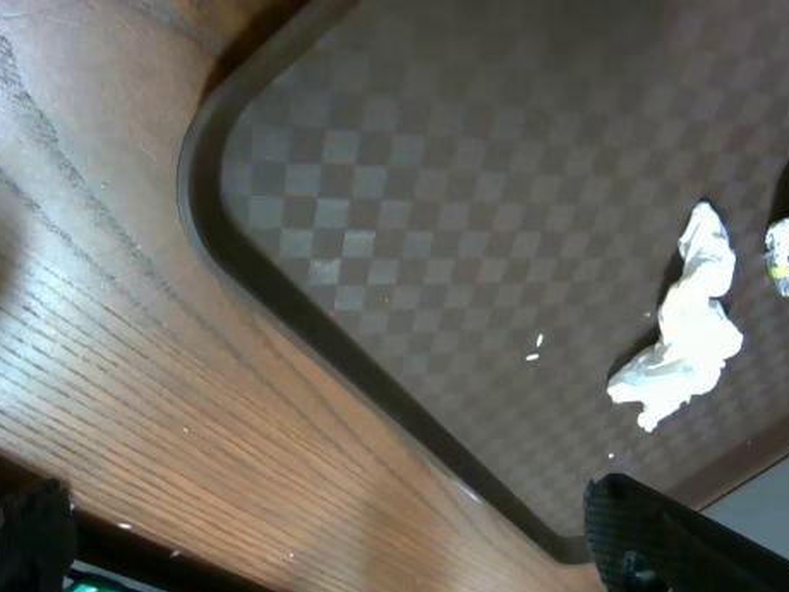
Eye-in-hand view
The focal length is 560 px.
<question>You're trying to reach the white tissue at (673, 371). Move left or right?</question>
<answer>right</answer>
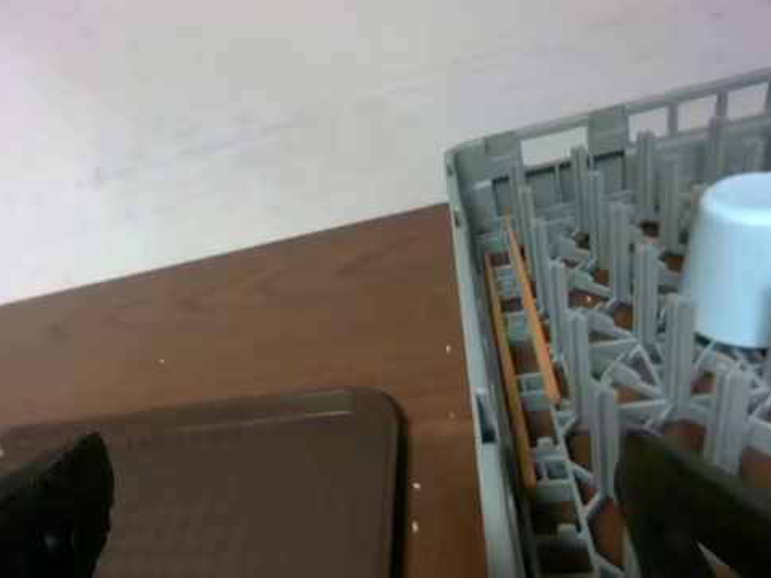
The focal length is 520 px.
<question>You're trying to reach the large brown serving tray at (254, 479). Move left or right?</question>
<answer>left</answer>
